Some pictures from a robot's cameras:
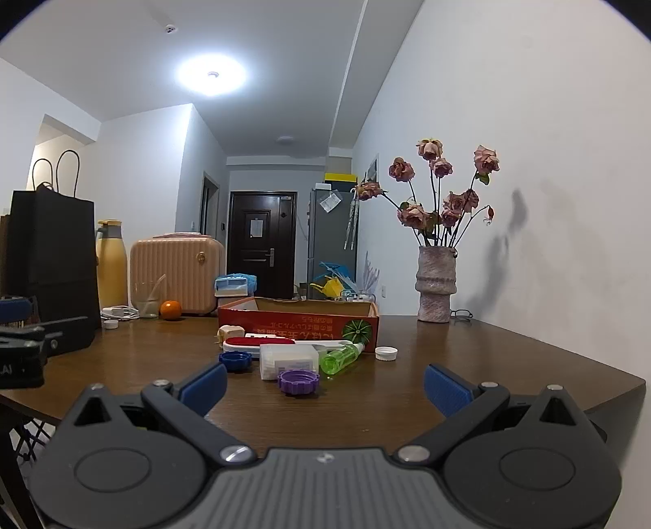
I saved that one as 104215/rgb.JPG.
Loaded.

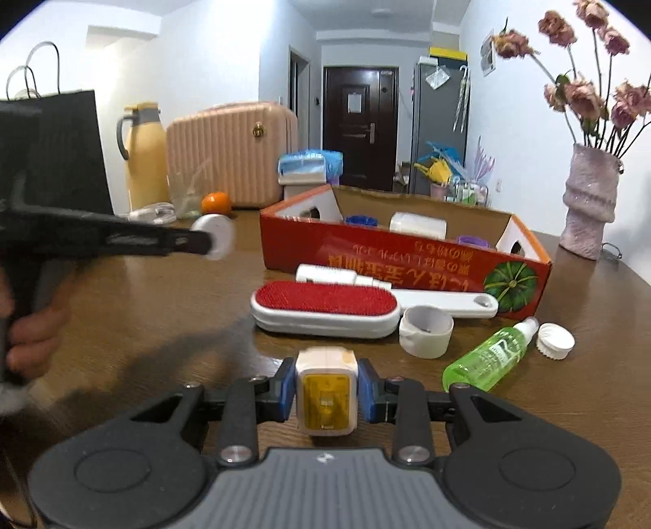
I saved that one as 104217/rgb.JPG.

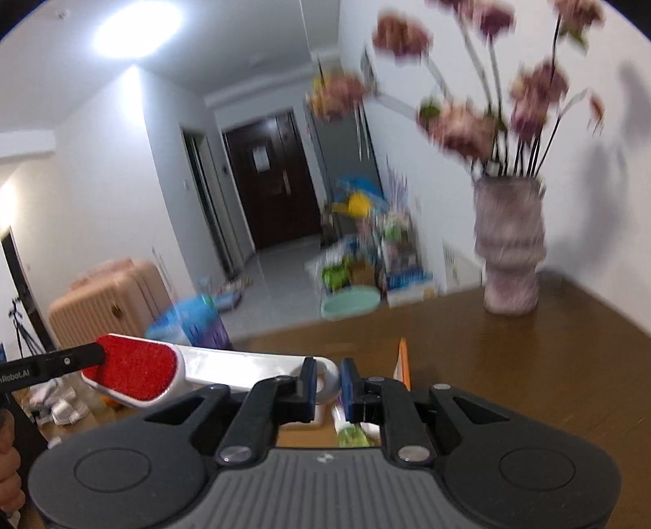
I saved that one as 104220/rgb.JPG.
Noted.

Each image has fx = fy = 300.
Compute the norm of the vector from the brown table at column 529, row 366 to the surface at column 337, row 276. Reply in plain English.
approx 225.8 cm

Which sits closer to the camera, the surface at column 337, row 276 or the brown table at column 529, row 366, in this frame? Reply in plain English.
Pretty sure it's the brown table at column 529, row 366.

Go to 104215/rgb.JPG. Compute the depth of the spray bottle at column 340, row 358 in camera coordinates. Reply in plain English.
Depth: 46.2 cm.

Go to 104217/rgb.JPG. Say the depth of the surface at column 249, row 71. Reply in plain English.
Estimated at 222.7 cm.

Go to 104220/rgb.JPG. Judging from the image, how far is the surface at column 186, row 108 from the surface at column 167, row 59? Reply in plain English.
I'd say 103.0 cm.

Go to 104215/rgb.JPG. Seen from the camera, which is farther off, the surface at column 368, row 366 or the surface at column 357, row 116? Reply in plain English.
That would be the surface at column 357, row 116.

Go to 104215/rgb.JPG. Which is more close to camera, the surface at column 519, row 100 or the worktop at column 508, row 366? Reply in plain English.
The nearer one is the worktop at column 508, row 366.

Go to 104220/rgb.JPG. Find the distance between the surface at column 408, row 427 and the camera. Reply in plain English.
Around 6.7 cm.

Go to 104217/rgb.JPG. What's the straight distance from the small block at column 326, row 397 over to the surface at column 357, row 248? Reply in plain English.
Roughly 21.3 cm in a straight line.

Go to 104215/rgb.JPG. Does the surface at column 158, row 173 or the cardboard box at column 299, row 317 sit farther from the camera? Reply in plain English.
The surface at column 158, row 173 sits farther back.

